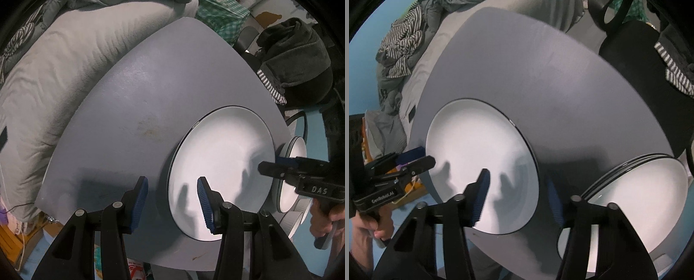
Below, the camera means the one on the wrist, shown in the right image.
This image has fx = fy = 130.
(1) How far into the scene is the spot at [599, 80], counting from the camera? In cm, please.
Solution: 9.9
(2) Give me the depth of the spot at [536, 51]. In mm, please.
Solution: 117
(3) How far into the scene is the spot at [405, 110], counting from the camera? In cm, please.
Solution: 68.7
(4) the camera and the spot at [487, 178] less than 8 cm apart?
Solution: no
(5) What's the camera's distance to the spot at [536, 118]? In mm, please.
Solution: 130
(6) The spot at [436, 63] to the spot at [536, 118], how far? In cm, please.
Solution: 20.6
